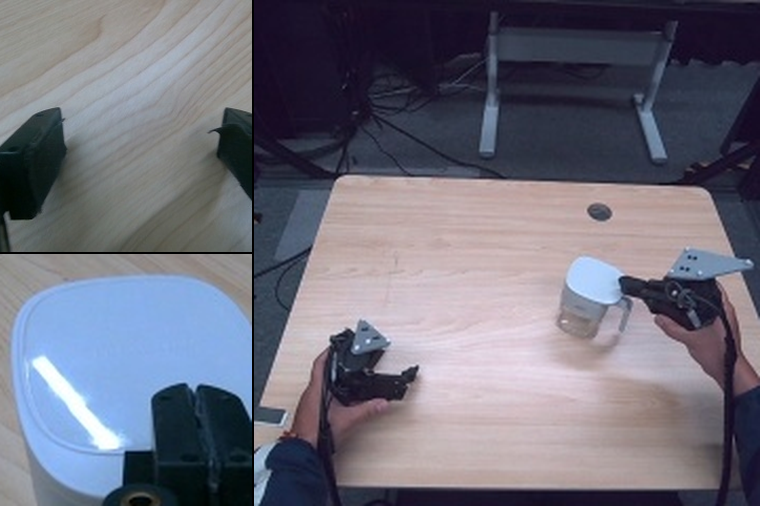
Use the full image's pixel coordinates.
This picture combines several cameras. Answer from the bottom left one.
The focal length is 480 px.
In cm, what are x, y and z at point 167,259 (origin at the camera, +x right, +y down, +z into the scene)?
(3.6, -10.2, 40.6)

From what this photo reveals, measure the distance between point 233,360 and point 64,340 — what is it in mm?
45

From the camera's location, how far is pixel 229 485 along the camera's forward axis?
0.075 metres

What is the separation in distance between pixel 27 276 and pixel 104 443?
30.4 cm

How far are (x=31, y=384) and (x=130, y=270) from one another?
0.955 feet

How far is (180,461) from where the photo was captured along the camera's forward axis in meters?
0.078

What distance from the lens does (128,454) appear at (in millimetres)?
89

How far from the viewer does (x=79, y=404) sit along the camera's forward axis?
0.110m

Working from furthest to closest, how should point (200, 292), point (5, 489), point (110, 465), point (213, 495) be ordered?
point (5, 489), point (200, 292), point (110, 465), point (213, 495)

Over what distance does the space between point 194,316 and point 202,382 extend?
0.099 feet

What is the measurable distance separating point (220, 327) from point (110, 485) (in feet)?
0.205

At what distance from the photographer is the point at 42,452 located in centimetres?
9.9

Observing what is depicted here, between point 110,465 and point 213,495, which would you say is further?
point 110,465

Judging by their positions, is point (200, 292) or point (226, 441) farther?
point (200, 292)

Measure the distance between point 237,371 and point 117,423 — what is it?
3.6cm

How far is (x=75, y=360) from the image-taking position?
12.2 cm

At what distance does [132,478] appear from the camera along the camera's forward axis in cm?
8.3

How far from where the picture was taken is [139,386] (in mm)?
115

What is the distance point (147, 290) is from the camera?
0.150m

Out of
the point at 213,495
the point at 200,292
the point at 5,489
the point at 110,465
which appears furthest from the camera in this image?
the point at 5,489

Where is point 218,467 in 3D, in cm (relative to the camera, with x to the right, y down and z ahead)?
(1.5, 1.4, 7.7)

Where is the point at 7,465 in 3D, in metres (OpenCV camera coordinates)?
(-0.062, 0.045, 0.254)
